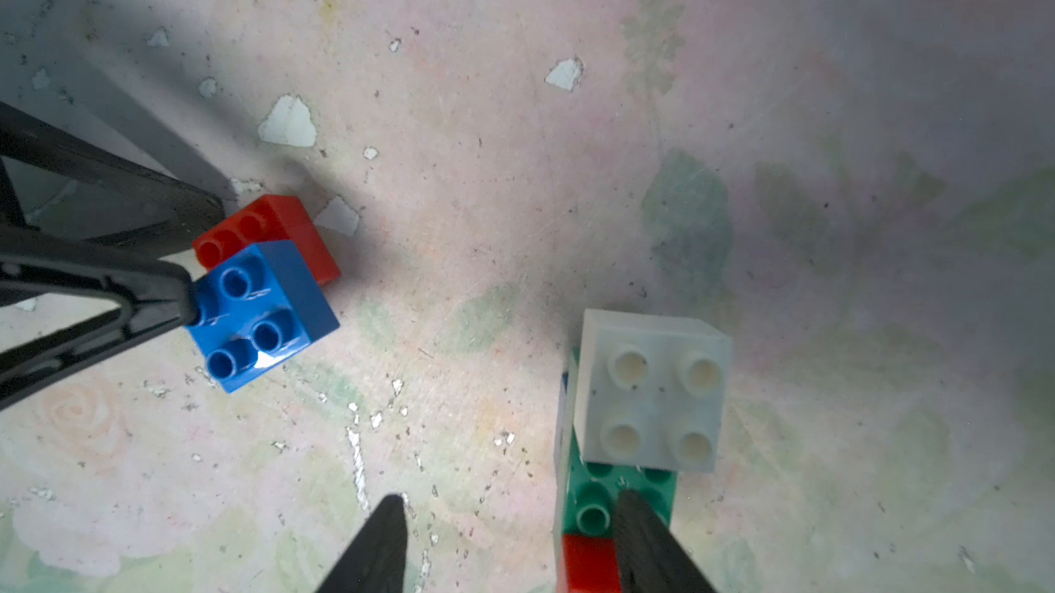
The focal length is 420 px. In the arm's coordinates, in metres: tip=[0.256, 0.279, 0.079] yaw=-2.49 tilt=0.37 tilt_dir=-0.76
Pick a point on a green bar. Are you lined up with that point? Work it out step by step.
Green bar: at (592, 494)
Spot straight below the gripper: (513, 391)
Gap right in the picture ≈ 0.025 m
Gap up in the picture ≈ -0.012 m
Picture right, in the arm's axes = (cos(yaw), sin(yaw)) = (cos(-2.49), sin(-2.49)) = (-0.795, -0.606)
Picture up, in the arm's axes = (-sin(yaw), cos(yaw)) = (0.606, -0.795)
Move = gap right × picture right + gap up × picture up = 0.025 × (-0.795, -0.606) + (-0.012) × (0.606, -0.795) = (-0.027, -0.006) m
New position = tip + move = (0.256, 0.279) + (-0.027, -0.006) = (0.229, 0.273) m
Distance to move = √((-0.027)² + (-0.006)²) = 0.028 m
Lined up (within 0.02 m)? 0.028 ≥ 0.02, so no
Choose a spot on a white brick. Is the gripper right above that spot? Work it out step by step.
White brick: at (654, 394)
Spot straight below the gripper: (513, 391)
Gap right in the picture ≈ 0.035 m
Gap up in the picture ≈ 0.024 m
Picture right, in the arm's axes = (cos(yaw), sin(yaw)) = (cos(-2.49), sin(-2.49)) = (-0.795, -0.606)
Picture up, in the arm's axes = (-sin(yaw), cos(yaw)) = (0.606, -0.795)
Move = gap right × picture right + gap up × picture up = 0.035 × (-0.795, -0.606) + 0.024 × (0.606, -0.795) = (-0.013, -0.040) m
New position = tip + move = (0.256, 0.279) + (-0.013, -0.040) = (0.243, 0.239) m
Distance to move = √((-0.013)² + (-0.040)²) = 0.042 m
Lined up (within 0.02 m)? 0.042 ≥ 0.02, so no
